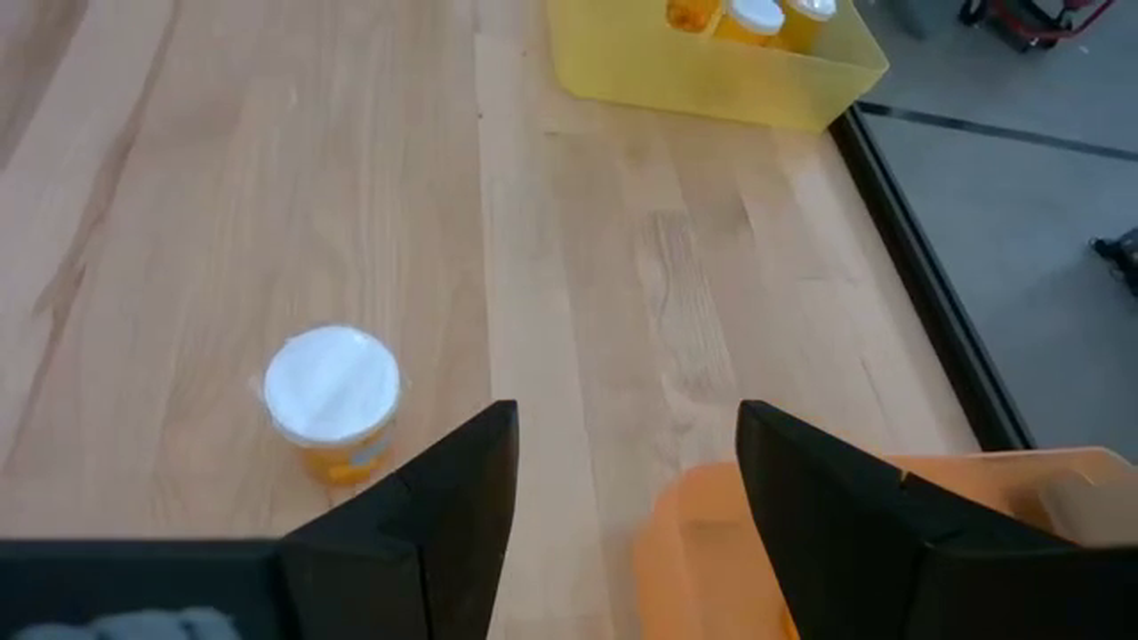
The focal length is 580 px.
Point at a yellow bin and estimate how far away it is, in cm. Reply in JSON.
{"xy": [630, 61], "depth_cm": 40.1}
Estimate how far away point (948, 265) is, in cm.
185.1
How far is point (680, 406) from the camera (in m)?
0.310
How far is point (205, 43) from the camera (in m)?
0.358
